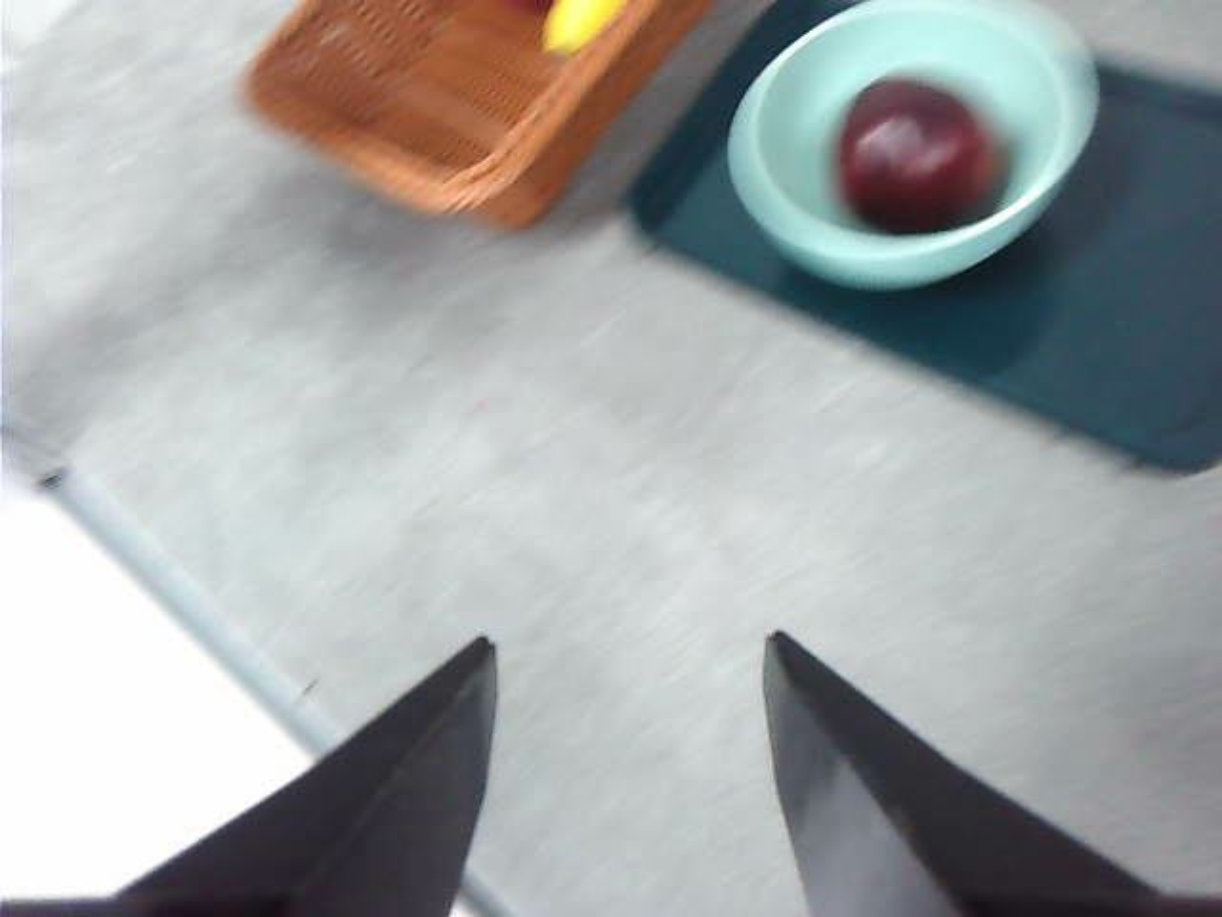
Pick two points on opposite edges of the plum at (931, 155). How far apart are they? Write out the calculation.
Real size ≈ 6.2 cm
Edges: (835, 155), (1005, 155)
Size in the image = 1005 - 835 = 170 px
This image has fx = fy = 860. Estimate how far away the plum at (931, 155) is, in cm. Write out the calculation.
Distance = focal length · real size / size in the image = 860 · 6.2 / 170 = 31.4 cm
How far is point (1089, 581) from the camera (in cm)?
29.0
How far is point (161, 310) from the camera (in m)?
0.49
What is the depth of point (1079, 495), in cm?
30.2
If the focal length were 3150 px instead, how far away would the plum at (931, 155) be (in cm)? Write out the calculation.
Distance = focal length · real size / size in the image = 3150 · 6.2 / 170 = 114.9 cm
